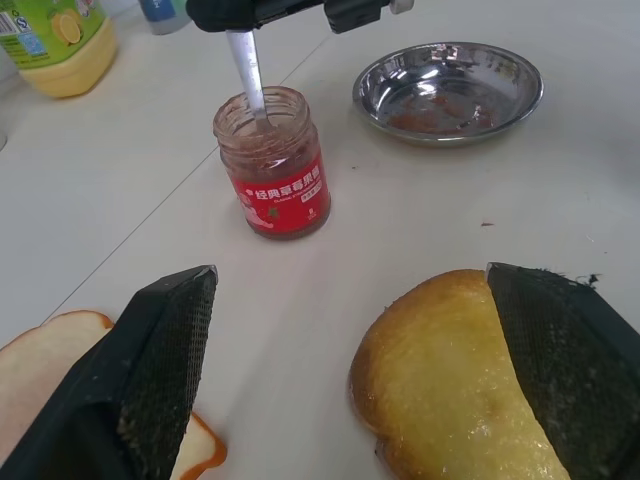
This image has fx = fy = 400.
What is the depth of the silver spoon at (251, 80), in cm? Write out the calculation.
Real span ≈ 5.2 cm
Edge pixels: (239, 31), (263, 129)
Span in pixels = √((263 - 239)² + (129 - 31)²) = 101 px
Depth = focal length × real span / span in pixels = 400 × 5.2 / 101 = 20.6 cm
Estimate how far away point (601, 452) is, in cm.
6.3
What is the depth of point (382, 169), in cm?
28.4
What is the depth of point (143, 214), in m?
0.294
